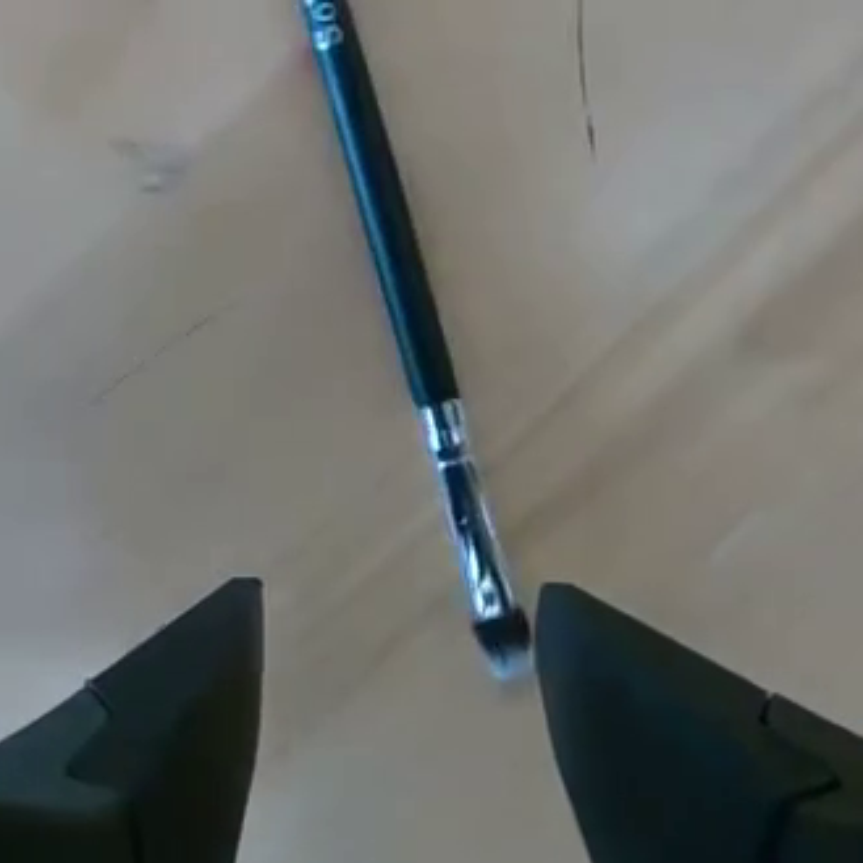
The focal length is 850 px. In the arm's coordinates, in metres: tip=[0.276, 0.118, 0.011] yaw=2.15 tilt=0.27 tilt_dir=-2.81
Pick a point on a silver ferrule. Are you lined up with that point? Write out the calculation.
Silver ferrule: pixel (481, 560)
Going straight down, the gripper lands at: (408, 612)
Error right in the image: about 0.010 m
Error up in the image: about 0.008 m
Image right, in the arm's axes = (cos(yaw), sin(yaw)) = (cos(2.15), sin(2.15)) = (-0.547, 0.837)
Image up, in the arm's axes = (-sin(yaw), cos(yaw)) = (-0.837, -0.547)
Move = error right * image right + error up * image up = 0.010 * (-0.547, 0.837) + 0.008 * (-0.837, -0.547) = (-0.012, 0.004) m
Target = tip + move = (0.276, 0.118) + (-0.012, 0.004) = (0.264, 0.122) m
Length of the move = sqrt((-0.012)^2 + 0.004^2) = 0.013 m
Lined up (within 0.02 m)? 0.013 < 0.02, so yes
